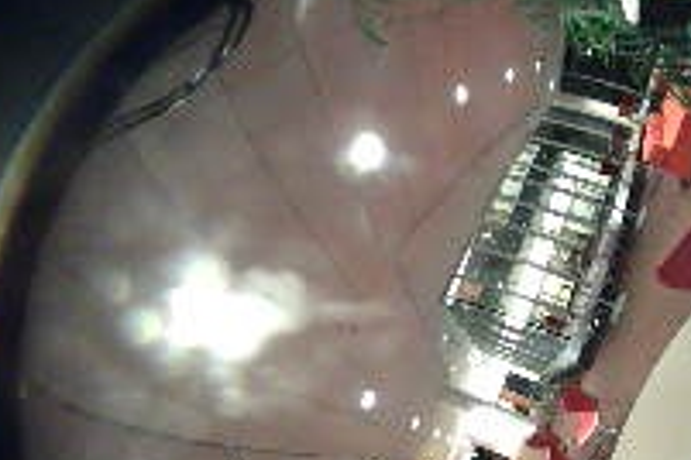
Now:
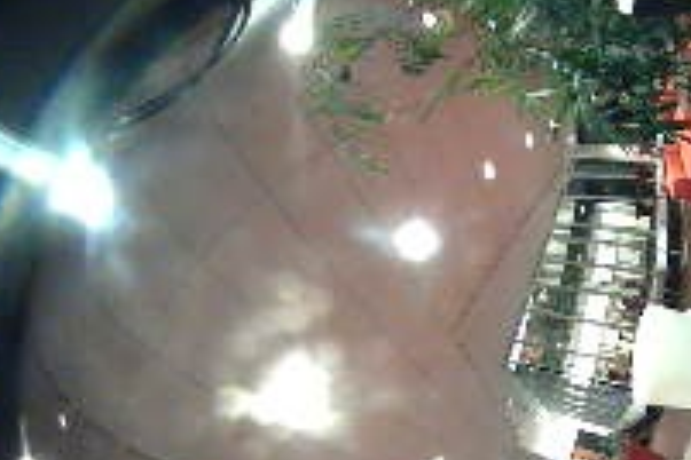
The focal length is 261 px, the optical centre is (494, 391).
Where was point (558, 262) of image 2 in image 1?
[510, 202]
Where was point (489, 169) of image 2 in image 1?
[461, 95]
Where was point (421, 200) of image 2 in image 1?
[382, 111]
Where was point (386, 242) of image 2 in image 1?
[341, 153]
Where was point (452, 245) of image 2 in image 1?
[405, 162]
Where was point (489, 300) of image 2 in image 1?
[435, 227]
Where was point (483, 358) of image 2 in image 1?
[422, 290]
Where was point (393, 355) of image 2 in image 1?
[326, 274]
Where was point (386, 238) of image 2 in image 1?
[341, 149]
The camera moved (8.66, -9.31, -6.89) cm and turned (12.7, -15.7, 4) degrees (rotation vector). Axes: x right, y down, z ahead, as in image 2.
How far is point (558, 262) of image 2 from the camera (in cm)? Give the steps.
In image 1: (510, 202)
Lens distortion: too large to triangulate
Depth ≈ 541.2 cm
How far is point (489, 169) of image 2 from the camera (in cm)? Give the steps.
In image 1: (461, 95)
Lens distortion: too large to triangulate
Depth ≈ 291.4 cm
